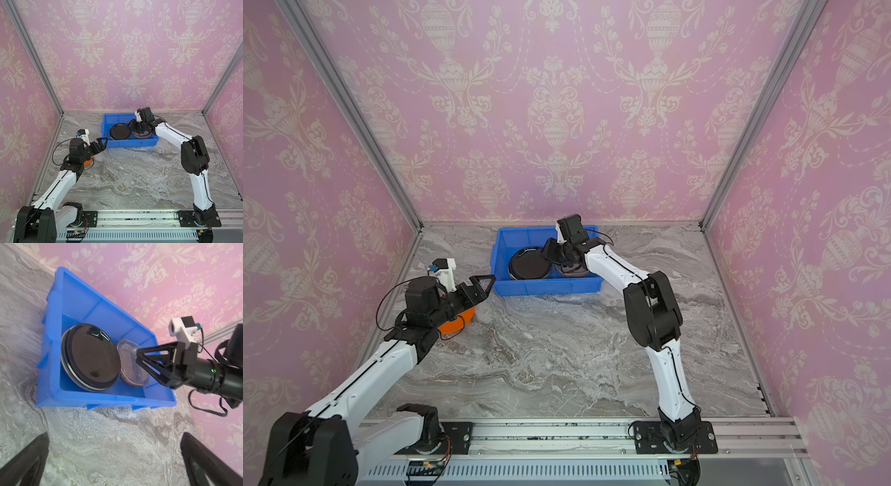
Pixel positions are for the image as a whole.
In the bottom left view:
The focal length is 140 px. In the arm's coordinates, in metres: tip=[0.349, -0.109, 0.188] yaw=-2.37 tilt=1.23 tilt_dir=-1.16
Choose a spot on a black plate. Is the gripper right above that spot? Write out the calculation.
Black plate: pixel (92, 356)
Going straight down, the gripper lands at: (29, 453)
Offset right in the picture ~ 0.063 m
Offset up in the picture ~ 0.176 m
Picture right, in the arm's axes = (cos(yaw), sin(yaw)) = (cos(-2.37), sin(-2.37)) = (-0.717, -0.697)
Picture up, in the arm's axes = (-sin(yaw), cos(yaw)) = (0.697, -0.717)
Move = offset right * picture right + offset up * picture up = 0.063 * (-0.717, -0.697) + 0.176 * (0.697, -0.717) = (0.078, -0.170) m
Goal = tip + move = (0.349, -0.109) + (0.078, -0.170) = (0.427, -0.279) m
Distance to move = sqrt(0.078**2 + (-0.170)**2) = 0.187 m
Lined up (within 0.02 m)? 0.187 >= 0.02, so no
